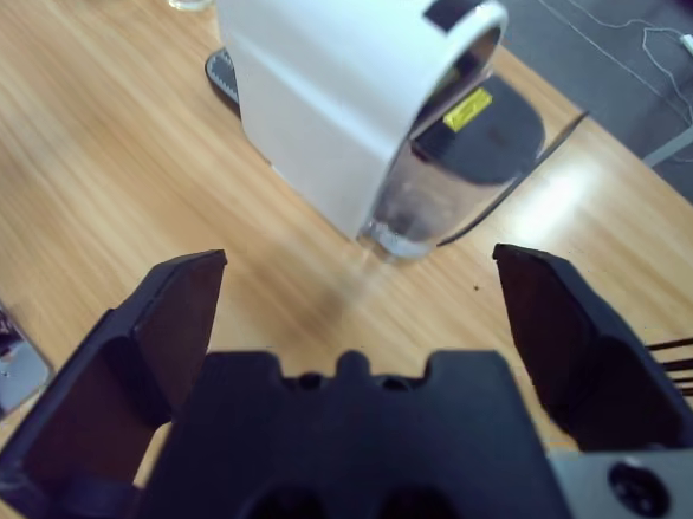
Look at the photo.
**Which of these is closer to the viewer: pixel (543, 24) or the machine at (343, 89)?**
The machine at (343, 89).

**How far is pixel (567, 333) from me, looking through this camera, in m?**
0.080m.

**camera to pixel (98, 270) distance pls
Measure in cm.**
32.2cm.

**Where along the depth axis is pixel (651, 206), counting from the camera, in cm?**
48.3cm.

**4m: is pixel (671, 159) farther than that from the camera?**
No.

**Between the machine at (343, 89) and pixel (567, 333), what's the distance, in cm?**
21.2cm.

